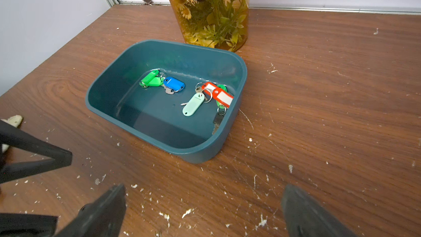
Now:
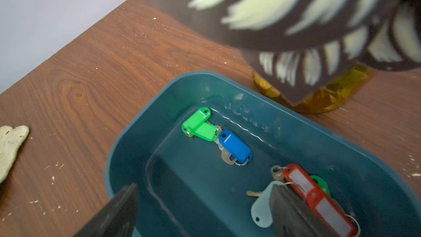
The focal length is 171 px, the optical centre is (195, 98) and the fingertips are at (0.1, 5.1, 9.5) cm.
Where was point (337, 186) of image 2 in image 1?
[230, 86]
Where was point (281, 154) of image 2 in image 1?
[202, 80]
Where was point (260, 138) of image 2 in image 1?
[190, 75]
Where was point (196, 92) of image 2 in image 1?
[148, 58]
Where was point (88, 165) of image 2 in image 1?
[74, 123]
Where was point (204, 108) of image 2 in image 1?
[154, 69]
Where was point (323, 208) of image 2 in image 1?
[220, 96]
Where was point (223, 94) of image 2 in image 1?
[166, 56]
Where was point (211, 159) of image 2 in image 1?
[159, 95]
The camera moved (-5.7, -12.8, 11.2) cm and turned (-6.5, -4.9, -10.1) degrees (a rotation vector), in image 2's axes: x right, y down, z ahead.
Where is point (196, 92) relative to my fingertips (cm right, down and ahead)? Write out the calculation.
Same point in image 1: (148, 58)
Lens distortion: small
Without the rotation = (148, 58) rotated by (6.5, 4.9, 10.1) degrees = (171, 31)
Shift in y = 31 - 92 = -61 px
Pixels from centre = 31 - 98 = -67 px
Depth = (focal length * move down - pixels from centre * move ahead) / shift = (171 * (-12.8) - (-67) * 11.2) / (-61) = (-2188.8 - (-750.4)) / (-61) = -1438.4 / (-61) = 23.6 cm
Right of the camera = (x - centre x) * depth / focal length = (196 - 195) * 23.6 / 171 = 0.1 cm
Down from the camera = (y - centre y) * depth / focal length = (92 - 98) * 23.6 / 171 = -0.8 cm
Offset = (right, down, depth) - fingertips = (0.1, -0.8, 23.6) - (0.1, 5.1, 9.5) = (0.0, -5.9, 14.1) cm
Between the fingers? no
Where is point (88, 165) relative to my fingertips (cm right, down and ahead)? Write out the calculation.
Same point in image 1: (74, 123)
Lens distortion: small
Without the rotation = (74, 123) rotated by (6.5, 4.9, 10.1) degrees = (94, 84)
Shift in y = 84 - 165 = -81 px
Pixels from centre = 84 - 98 = -14 px
Depth = (focal length * move down - pixels from centre * move ahead) / shift = (171 * (-12.8) - (-14) * 11.2) / (-81) = (-2188.8 - (-156.8)) / (-81) = -2032 / (-81) = 25.1 cm
Right of the camera: about -15.8 cm
Down from the camera: about 9.2 cm
Offset = (right, down, depth) - fingertips = (-15.8, 9.2, 25.1) - (0.1, 5.1, 9.5) = (-15.9, 4.1, 15.6) cm
Between the fingers? no
